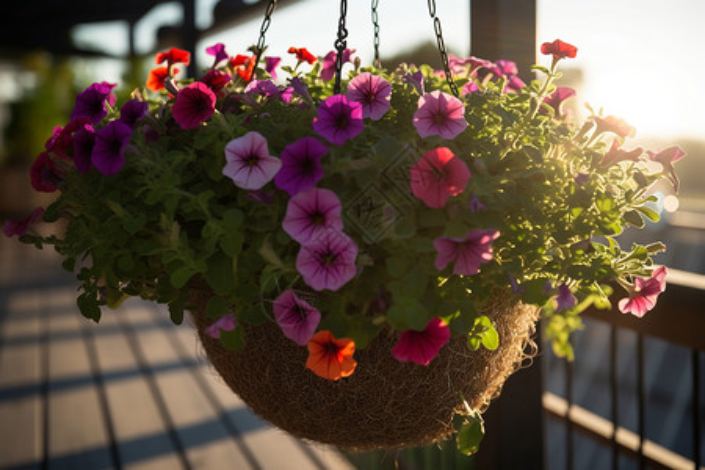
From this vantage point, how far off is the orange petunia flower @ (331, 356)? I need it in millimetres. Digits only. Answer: 970
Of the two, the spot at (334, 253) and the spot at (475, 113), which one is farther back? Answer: spot at (475, 113)
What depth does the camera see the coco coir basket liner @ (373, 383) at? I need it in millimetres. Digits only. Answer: 1056
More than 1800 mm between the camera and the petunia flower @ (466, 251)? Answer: no
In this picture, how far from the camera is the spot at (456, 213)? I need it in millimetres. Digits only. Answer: 937
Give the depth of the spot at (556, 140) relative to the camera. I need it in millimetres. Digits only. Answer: 1033
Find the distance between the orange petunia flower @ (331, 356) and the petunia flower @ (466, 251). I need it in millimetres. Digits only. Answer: 167
